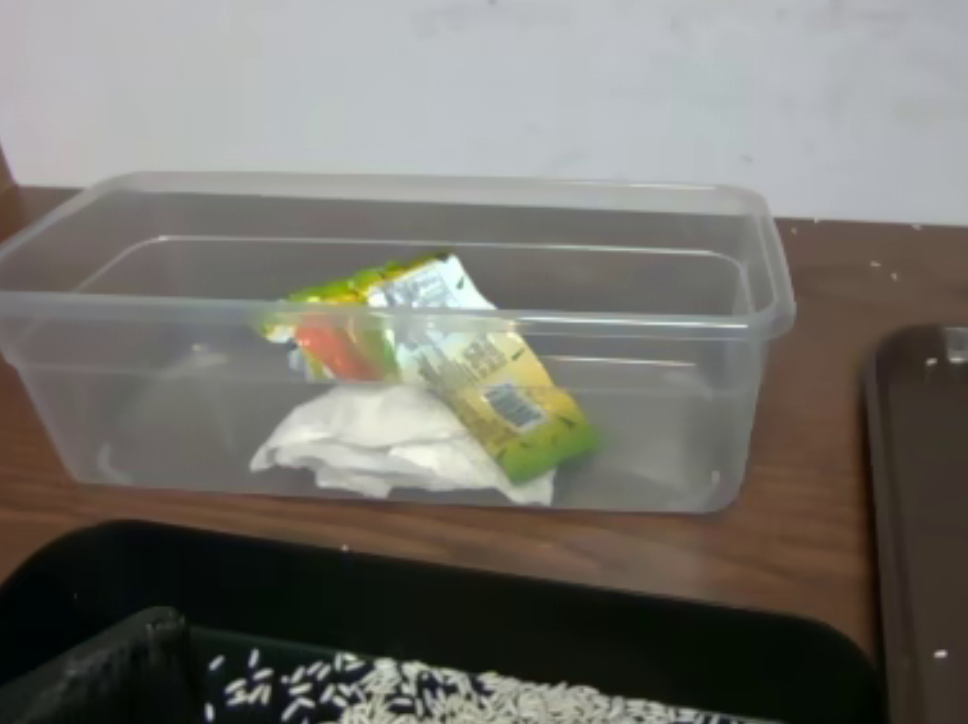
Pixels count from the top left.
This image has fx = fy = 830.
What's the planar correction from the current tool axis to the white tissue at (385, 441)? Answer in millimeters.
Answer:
83 mm to the left and 106 mm down
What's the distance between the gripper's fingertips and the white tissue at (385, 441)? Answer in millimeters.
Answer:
roughly 252 mm
